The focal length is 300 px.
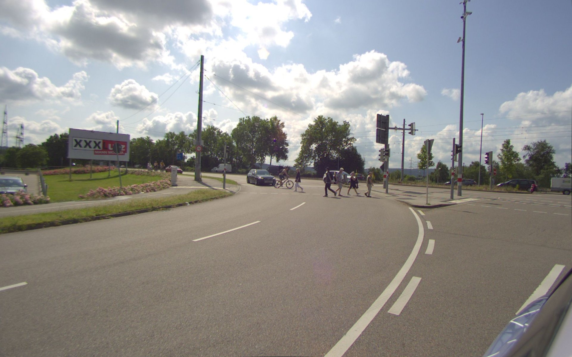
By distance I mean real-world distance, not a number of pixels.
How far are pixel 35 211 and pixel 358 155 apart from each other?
201 ft

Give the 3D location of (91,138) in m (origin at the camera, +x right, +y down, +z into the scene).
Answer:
(-28.75, -5.32, 44.69)

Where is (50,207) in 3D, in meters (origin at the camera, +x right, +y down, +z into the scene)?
(-8.23, 1.11, 10.51)

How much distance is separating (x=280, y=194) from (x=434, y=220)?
33.9ft

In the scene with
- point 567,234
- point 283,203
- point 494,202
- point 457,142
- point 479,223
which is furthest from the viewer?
point 457,142

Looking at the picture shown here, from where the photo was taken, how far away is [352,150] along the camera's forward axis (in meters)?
64.3

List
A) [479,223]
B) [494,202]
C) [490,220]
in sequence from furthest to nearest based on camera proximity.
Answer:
1. [494,202]
2. [490,220]
3. [479,223]

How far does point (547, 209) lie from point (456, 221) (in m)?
6.90

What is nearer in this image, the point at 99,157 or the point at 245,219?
the point at 245,219

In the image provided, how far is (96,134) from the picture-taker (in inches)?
1775

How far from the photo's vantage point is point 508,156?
4775 centimetres

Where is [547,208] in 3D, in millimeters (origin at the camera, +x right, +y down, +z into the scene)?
(12004, 1445, 13406)

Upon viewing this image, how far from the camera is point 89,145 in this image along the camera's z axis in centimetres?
4448

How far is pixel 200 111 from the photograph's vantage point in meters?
28.8

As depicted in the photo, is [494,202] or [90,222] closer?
[90,222]

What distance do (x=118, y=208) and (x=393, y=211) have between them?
396 inches

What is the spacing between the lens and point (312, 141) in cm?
6732

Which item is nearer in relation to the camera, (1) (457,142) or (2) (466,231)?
(2) (466,231)

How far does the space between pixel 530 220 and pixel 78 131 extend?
5160cm

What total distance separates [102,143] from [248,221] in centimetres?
4571

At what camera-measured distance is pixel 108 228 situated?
7.66m

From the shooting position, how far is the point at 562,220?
10.1 m

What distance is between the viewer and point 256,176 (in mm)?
27848
